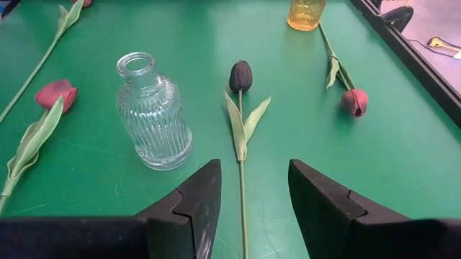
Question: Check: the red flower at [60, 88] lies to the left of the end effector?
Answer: Yes.

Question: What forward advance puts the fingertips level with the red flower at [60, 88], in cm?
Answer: 19.7 centimetres from the fingertips.

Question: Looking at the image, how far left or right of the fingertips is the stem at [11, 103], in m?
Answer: I'd say 0.313 metres left.

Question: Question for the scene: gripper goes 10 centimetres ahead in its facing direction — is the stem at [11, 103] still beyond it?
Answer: Yes.

